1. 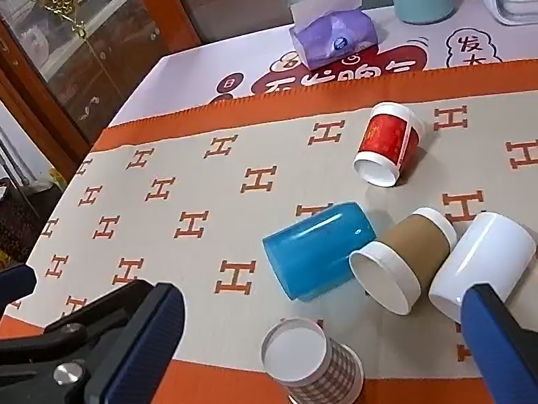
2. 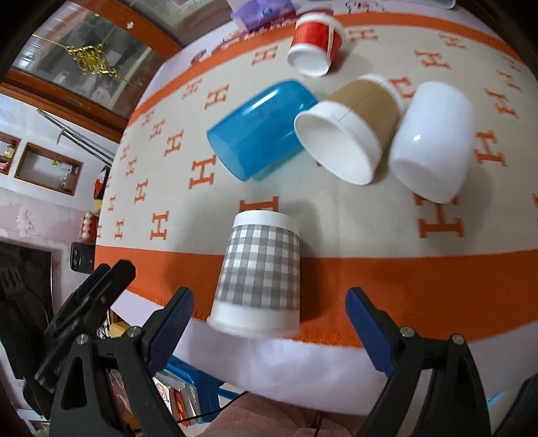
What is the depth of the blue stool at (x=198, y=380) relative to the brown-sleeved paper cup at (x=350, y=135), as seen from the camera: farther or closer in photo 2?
Farther

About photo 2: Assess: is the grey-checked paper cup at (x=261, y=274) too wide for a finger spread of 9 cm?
No

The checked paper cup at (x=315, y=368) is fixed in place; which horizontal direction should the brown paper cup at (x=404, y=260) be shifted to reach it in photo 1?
Left

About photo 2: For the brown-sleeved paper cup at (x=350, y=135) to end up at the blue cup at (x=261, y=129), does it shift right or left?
Left

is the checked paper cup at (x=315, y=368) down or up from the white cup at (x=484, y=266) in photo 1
Down

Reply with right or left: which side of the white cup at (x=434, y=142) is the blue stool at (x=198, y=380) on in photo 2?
Left

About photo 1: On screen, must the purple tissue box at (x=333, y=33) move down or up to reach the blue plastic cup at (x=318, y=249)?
Down

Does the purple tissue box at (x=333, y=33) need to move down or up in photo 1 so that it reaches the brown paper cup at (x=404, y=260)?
Down

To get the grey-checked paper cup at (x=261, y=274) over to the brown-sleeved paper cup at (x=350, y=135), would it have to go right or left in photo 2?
Right

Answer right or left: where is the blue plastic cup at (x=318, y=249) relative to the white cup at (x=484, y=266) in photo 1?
Left

